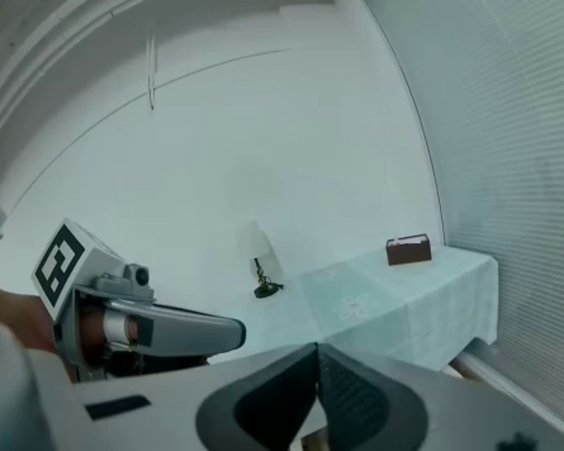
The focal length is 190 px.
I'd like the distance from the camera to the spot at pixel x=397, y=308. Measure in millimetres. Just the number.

473

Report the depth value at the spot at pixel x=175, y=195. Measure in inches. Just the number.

39.9

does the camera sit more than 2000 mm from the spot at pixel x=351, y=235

no

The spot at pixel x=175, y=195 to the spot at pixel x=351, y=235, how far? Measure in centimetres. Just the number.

100.6

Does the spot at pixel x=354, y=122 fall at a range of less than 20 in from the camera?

no

